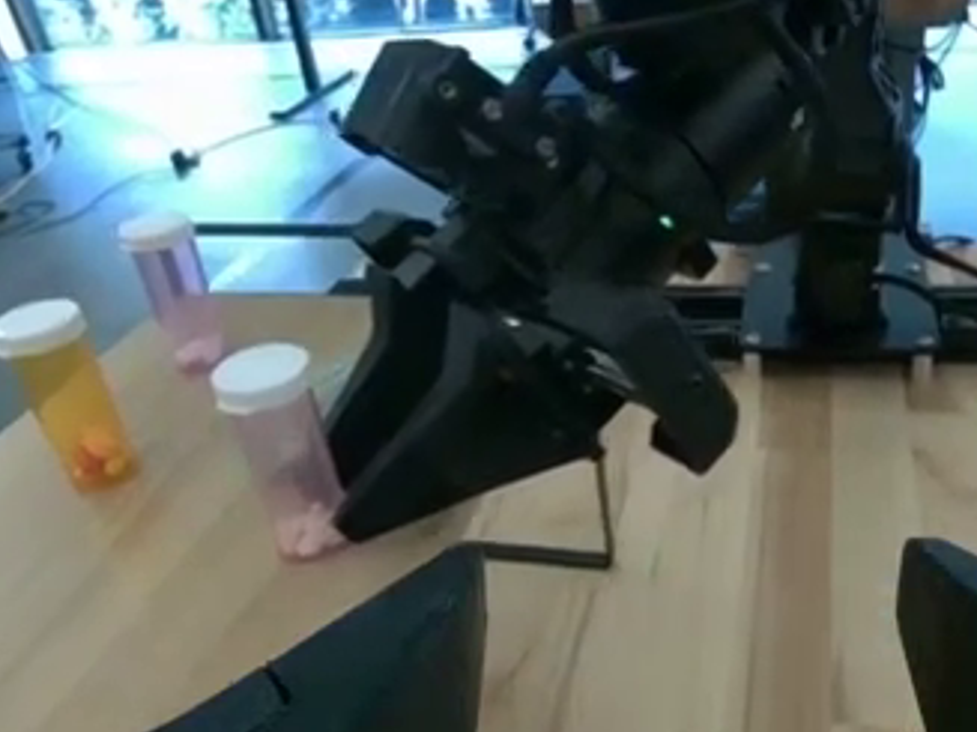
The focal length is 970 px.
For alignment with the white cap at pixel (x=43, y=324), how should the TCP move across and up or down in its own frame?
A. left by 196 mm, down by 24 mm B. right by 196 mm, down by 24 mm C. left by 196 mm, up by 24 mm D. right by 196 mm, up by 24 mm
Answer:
A. left by 196 mm, down by 24 mm
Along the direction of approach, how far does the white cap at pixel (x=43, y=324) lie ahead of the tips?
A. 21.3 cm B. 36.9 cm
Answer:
A. 21.3 cm
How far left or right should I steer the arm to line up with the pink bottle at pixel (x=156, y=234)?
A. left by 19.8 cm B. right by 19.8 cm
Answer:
A. left by 19.8 cm
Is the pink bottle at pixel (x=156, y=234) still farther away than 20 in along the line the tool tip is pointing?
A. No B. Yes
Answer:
A. No
